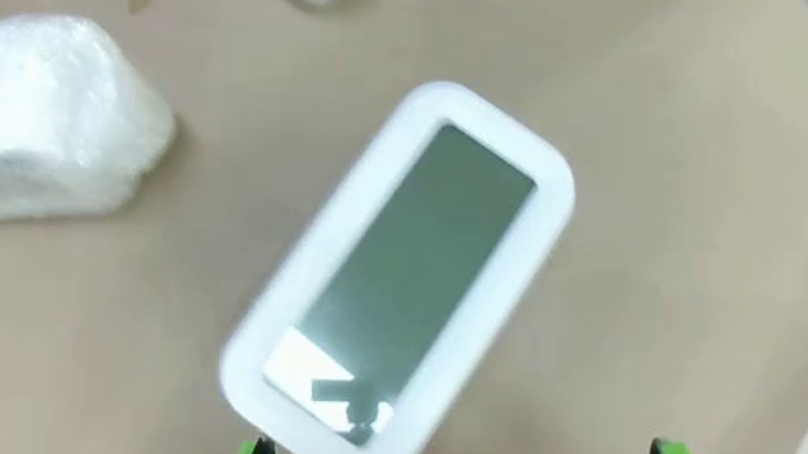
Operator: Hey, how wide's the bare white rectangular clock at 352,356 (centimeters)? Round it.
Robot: 7 centimeters
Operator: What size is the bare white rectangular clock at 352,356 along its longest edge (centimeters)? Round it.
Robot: 13 centimeters
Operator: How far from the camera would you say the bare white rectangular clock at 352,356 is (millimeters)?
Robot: 206 millimeters
